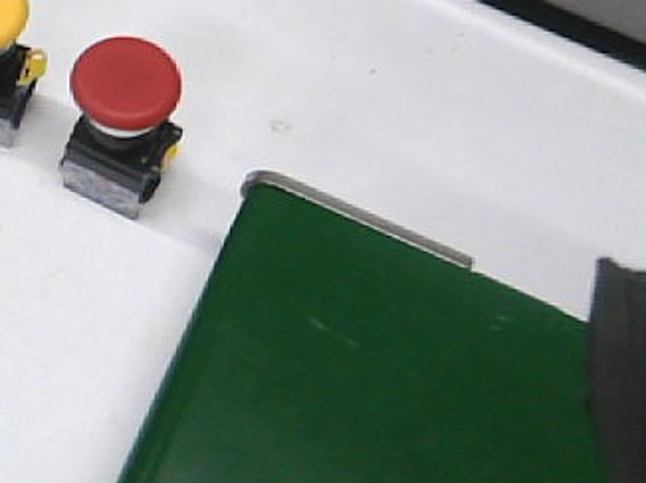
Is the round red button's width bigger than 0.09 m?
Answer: No
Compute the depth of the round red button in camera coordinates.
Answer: 0.33 m
